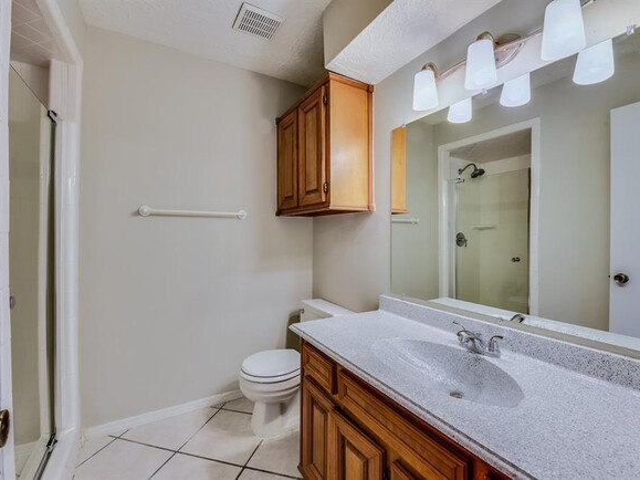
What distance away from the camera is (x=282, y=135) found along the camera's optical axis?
2.25 metres

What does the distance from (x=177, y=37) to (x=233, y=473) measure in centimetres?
253

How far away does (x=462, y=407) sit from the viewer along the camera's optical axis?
28.5 inches

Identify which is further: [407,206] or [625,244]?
[407,206]

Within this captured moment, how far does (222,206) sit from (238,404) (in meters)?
1.42

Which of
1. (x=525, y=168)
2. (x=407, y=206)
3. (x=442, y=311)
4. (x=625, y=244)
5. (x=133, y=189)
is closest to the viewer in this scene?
(x=625, y=244)

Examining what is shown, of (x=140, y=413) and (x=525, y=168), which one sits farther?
(x=140, y=413)

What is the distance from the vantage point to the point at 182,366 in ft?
6.76

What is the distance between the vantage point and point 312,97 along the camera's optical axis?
1814 mm

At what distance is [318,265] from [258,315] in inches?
24.0

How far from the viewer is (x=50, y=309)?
5.06 ft

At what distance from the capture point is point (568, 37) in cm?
94

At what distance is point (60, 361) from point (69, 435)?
0.39 meters

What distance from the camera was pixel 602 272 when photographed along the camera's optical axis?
939 mm

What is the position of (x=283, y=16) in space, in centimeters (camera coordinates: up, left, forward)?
(125, 20, 167)

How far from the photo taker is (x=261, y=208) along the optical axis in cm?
231

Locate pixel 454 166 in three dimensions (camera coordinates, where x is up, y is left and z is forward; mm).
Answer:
(352, -649, 1404)

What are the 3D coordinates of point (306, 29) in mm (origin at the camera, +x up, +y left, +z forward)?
(1263, 75, 1783)

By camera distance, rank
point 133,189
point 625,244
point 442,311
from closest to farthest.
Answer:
point 625,244 → point 442,311 → point 133,189

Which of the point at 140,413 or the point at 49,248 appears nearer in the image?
the point at 49,248

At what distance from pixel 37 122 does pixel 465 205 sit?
2.03m

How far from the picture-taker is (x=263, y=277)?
2.32m

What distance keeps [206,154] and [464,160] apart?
1.67 meters
